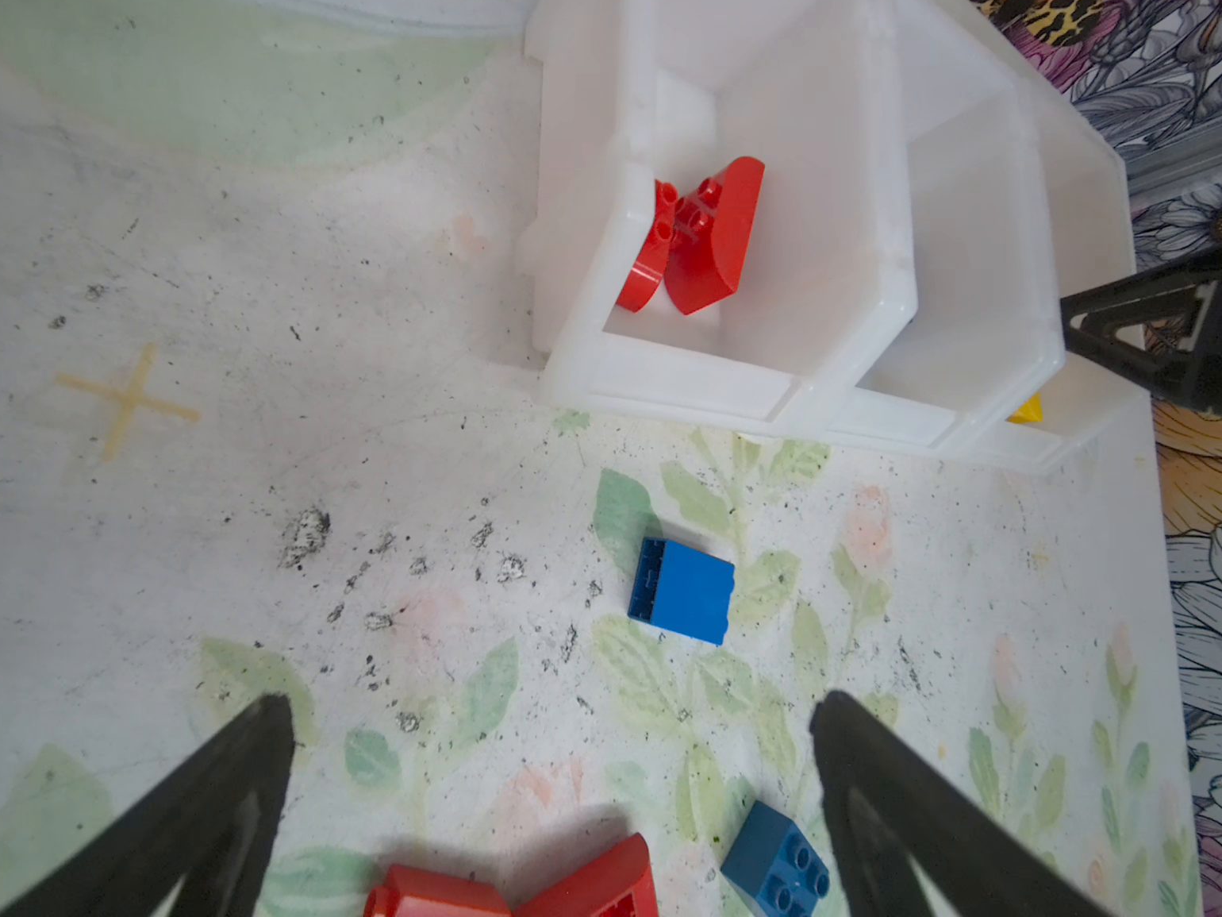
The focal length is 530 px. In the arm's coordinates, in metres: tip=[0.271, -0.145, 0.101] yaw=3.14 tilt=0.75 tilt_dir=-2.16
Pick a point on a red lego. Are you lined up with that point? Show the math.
Red lego: pixel (609, 888)
Going straight down, the gripper lands at: (433, 627)
Error right in the image: about 0.055 m
Error up in the image: about -0.080 m
Image right, in the arm's axes = (cos(yaw), sin(yaw)) = (cos(3.14), sin(3.14)) = (-1.000, 0.002)
Image up, in the arm's axes = (-sin(yaw), cos(yaw)) = (-0.002, -1.000)
Move = error right * image right + error up * image up = 0.055 * (-1.000, 0.002) + (-0.080) * (-0.002, -1.000) = (-0.055, 0.080) m
New position = tip + move = (0.271, -0.145) + (-0.055, 0.080) = (0.216, -0.065) m
Length of the move = sqrt((-0.055)^2 + 0.080^2) = 0.097 m
Lined up (within 0.02 m)? 0.097 >= 0.02, so no
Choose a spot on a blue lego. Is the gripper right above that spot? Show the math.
Blue lego: pixel (682, 581)
Going straight down, the gripper lands at: (433, 627)
Error right in the image: about 0.093 m
Error up in the image: about 0.008 m
Image right, in the arm's axes = (cos(yaw), sin(yaw)) = (cos(3.14), sin(3.14)) = (-1.000, 0.002)
Image up, in the arm's axes = (-sin(yaw), cos(yaw)) = (-0.002, -1.000)
Move = error right * image right + error up * image up = 0.093 * (-1.000, 0.002) + 0.008 * (-0.002, -1.000) = (-0.093, -0.008) m
New position = tip + move = (0.271, -0.145) + (-0.093, -0.008) = (0.178, -0.153) m
Length of the move = sqrt((-0.093)^2 + (-0.008)^2) = 0.093 m
Lined up (within 0.02 m)? 0.093 >= 0.02, so no
